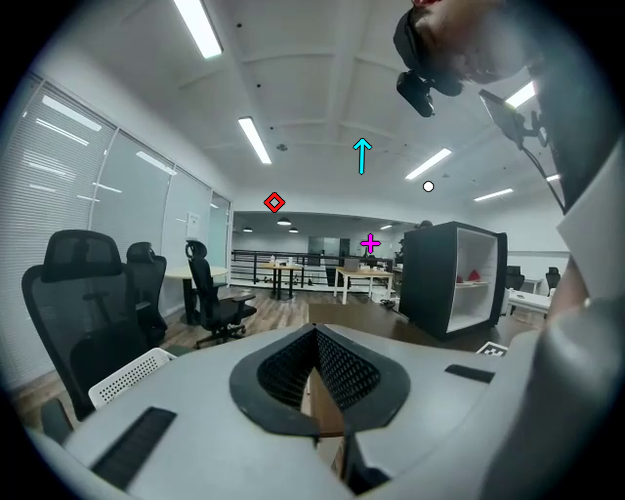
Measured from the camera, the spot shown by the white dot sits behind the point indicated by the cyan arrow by 0.97 metres.
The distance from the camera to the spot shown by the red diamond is 3.82 metres.
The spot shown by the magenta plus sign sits 5.35 metres from the camera.
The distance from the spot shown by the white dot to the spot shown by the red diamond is 4.81 metres.
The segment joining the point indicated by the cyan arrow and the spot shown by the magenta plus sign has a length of 3.54 metres.
